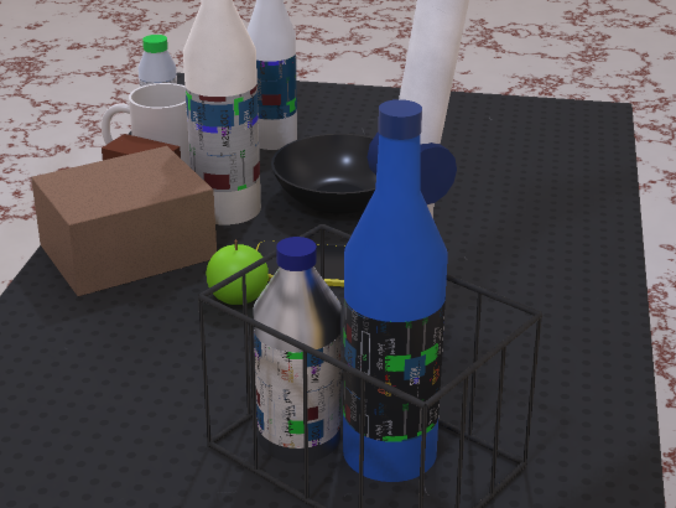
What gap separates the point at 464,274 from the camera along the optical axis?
122.0cm

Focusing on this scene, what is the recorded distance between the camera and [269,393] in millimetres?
941

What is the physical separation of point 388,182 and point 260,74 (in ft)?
2.031

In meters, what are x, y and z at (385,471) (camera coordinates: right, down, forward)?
(0.037, 0.170, 0.942)

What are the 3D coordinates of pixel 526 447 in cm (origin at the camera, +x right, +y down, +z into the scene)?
(14.9, 15.3, 95.3)

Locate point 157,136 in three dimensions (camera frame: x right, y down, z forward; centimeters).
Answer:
(-20.3, -13.2, 135.2)

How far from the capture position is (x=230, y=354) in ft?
3.594

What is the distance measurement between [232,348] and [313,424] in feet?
0.589

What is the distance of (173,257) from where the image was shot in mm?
1217

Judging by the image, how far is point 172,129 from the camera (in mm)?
1351

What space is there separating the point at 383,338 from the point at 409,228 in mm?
87

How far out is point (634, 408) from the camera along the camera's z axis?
3.382ft

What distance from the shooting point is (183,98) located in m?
1.396

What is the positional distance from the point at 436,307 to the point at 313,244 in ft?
0.343

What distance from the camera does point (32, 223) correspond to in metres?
2.594

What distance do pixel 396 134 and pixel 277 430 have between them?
0.894 ft

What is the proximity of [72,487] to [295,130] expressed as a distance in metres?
0.656

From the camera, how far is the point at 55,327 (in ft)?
3.716
